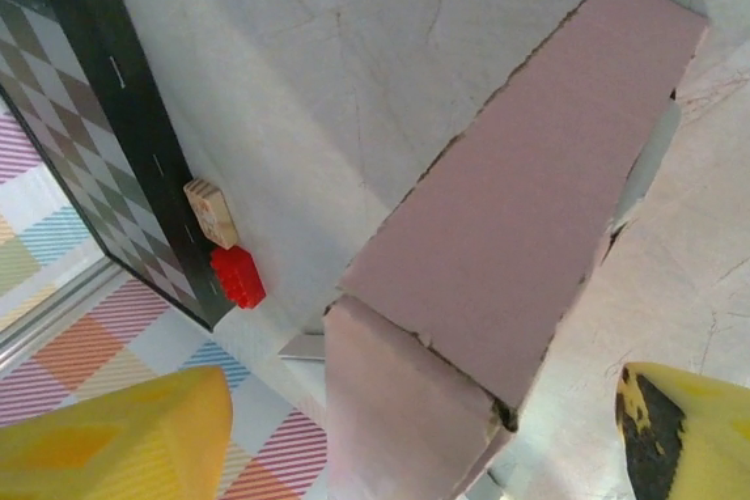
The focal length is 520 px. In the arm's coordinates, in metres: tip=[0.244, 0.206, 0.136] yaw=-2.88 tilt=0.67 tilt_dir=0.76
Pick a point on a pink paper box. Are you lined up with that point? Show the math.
Pink paper box: at (464, 285)
Where the gripper would land if lowered straight down: (638, 85)
Error right in the image: about 0.000 m
Error up in the image: about 0.016 m (measured in the arm's xy plane; from this camera angle, the point appears below the landing spot)
Image right, in the arm's axes = (cos(yaw), sin(yaw)) = (cos(-2.88), sin(-2.88)) = (-0.966, -0.259)
Image up, in the arm's axes = (-sin(yaw), cos(yaw)) = (0.259, -0.966)
Move = error right * image right + error up * image up = 0.000 * (-0.966, -0.259) + 0.016 * (0.259, -0.966) = (0.004, -0.015) m
Target = tip + move = (0.244, 0.206) + (0.004, -0.015) = (0.248, 0.191) m
Distance to move = sqrt(0.004^2 + (-0.015)^2) = 0.016 m
Lined up (within 0.02 m)? 0.016 < 0.02, so yes
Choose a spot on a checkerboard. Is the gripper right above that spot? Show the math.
Checkerboard: at (42, 76)
Where the gripper would land if lowered straight down: (638, 85)
Error right in the image: about -0.368 m
Error up in the image: about -0.089 m
Image right, in the arm's axes = (cos(yaw), sin(yaw)) = (cos(-2.88), sin(-2.88)) = (-0.966, -0.259)
Image up, in the arm's axes = (-sin(yaw), cos(yaw)) = (0.259, -0.966)
Move = error right * image right + error up * image up = -0.368 * (-0.966, -0.259) + (-0.089) * (0.259, -0.966) = (0.332, 0.181) m
Target = tip + move = (0.244, 0.206) + (0.332, 0.181) = (0.576, 0.387) m
Distance to move = sqrt(0.332^2 + 0.181^2) = 0.378 m
Lined up (within 0.02 m)? 0.378 >= 0.02, so no
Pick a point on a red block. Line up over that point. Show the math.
Red block: at (233, 266)
Where the gripper would land if lowered straight down: (638, 85)
Error right in the image: about -0.267 m
Error up in the image: about -0.255 m
Image right, in the arm's axes = (cos(yaw), sin(yaw)) = (cos(-2.88), sin(-2.88)) = (-0.966, -0.259)
Image up, in the arm's axes = (-sin(yaw), cos(yaw)) = (0.259, -0.966)
Move = error right * image right + error up * image up = -0.267 * (-0.966, -0.259) + (-0.255) * (0.259, -0.966) = (0.192, 0.315) m
Target = tip + move = (0.244, 0.206) + (0.192, 0.315) = (0.436, 0.521) m
Distance to move = sqrt(0.192^2 + 0.315^2) = 0.369 m
Lined up already (within 0.02 m)? 0.369 >= 0.02, so no
